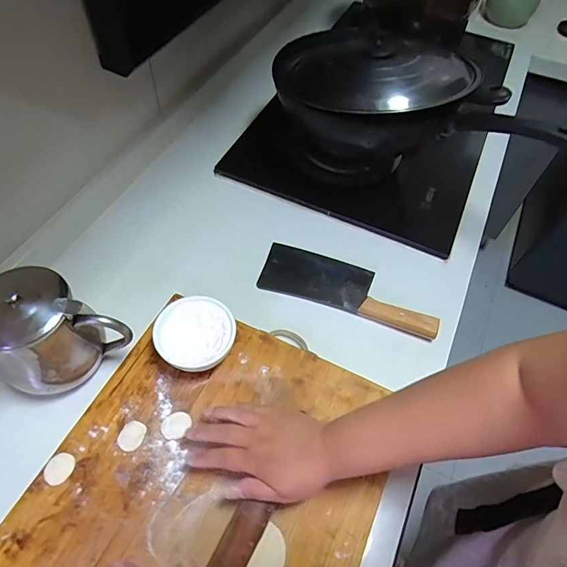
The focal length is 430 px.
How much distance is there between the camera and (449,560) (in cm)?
58.2

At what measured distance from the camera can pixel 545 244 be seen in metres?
1.445

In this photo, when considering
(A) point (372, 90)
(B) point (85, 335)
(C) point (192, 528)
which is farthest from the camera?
(A) point (372, 90)

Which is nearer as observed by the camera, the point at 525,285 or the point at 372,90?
the point at 372,90

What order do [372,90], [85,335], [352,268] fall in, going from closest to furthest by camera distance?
[85,335], [372,90], [352,268]

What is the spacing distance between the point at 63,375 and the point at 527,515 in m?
0.543

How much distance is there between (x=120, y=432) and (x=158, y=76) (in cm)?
58.2

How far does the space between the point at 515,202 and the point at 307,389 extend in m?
1.072

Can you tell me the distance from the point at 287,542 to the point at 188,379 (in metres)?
0.217

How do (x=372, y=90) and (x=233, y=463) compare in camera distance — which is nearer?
(x=233, y=463)

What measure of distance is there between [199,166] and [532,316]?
151.1cm

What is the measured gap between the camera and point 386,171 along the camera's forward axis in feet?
2.604

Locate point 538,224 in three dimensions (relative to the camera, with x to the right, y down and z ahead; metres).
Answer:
(0.806, -0.187, 1.351)

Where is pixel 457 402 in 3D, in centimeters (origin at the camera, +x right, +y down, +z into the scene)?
(15.3, 10.4, 37.4)

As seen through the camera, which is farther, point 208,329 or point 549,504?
point 208,329

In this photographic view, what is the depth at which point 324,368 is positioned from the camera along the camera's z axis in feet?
1.849

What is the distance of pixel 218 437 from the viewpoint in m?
0.461

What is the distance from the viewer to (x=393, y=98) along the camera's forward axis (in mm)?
578

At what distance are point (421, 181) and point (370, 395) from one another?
0.450 meters

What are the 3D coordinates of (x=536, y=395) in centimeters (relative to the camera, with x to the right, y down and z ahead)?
(19.2, 8.5, 32.3)

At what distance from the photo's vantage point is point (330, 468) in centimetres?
42.2

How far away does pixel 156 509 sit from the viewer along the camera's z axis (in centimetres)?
46.3

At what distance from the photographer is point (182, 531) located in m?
0.454
